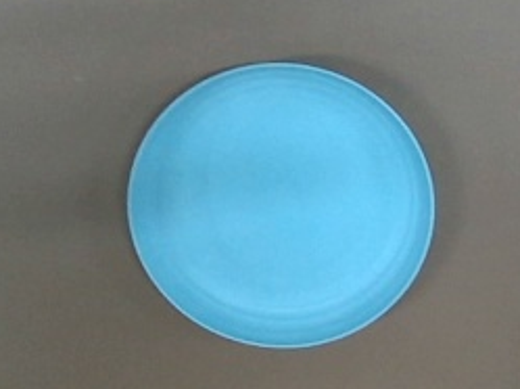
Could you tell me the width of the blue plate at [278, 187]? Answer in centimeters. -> ~20.2 cm
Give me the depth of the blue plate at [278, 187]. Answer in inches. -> ~21.5 in
